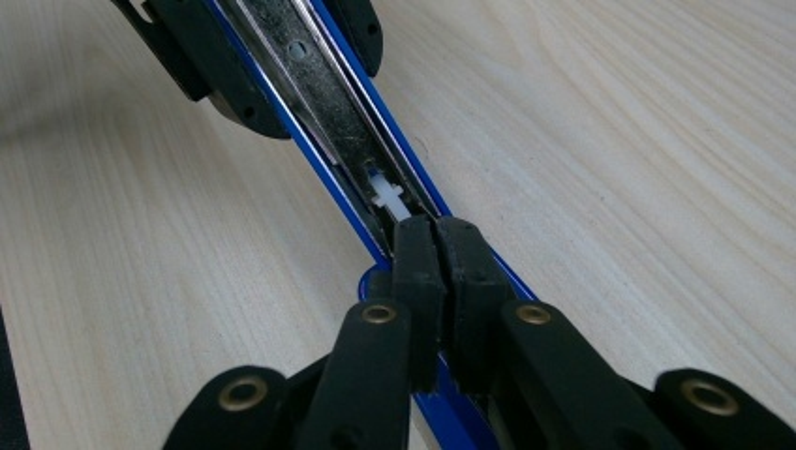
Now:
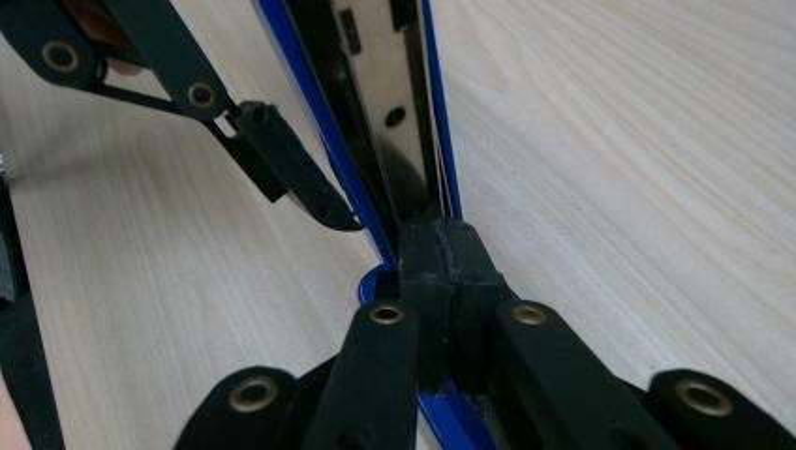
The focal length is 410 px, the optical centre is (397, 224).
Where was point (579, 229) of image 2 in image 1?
[602, 221]
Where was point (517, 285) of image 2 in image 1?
[534, 283]
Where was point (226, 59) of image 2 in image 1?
hidden
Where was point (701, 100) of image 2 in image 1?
[737, 79]
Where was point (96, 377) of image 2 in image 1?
[68, 381]
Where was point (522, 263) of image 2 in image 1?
[540, 258]
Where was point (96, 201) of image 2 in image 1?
[69, 185]
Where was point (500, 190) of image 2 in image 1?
[515, 177]
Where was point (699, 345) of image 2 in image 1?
[736, 352]
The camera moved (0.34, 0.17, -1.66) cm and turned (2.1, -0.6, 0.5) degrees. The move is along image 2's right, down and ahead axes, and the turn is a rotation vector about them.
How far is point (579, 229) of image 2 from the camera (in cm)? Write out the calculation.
In image 1: (602, 221)
Lens distortion: small
With the camera's turn undone = (602, 221) rotated by (-2.1, 0.6, -0.5) degrees = (607, 234)
Parallax in x = 607 - 579 = 28 px
Pixels from centre = 607 - 397 = 210 px
Depth = (focal length · move right - pixels from centre · move ahead) / parallax = (410 · 0.34 - 210 · (-1.66)) / 28 = (139.4 - (-348.6)) / 28 = 488 / 28 = 17.4 cm
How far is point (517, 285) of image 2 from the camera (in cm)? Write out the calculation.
In image 1: (534, 283)
Lens distortion: small
With the camera's turn undone = (534, 283) rotated by (-2.1, 0.6, -0.5) degrees = (540, 297)
Parallax in x = 540 - 517 = 23 px
Pixels from centre = 540 - 397 = 143 px
Depth = (focal length · move right - pixels from centre · move ahead) / parallax = (410 · 0.34 - 143 · (-1.66)) / 23 = (139.4 - (-237.38)) / 23 = 376.78 / 23 = 16.4 cm
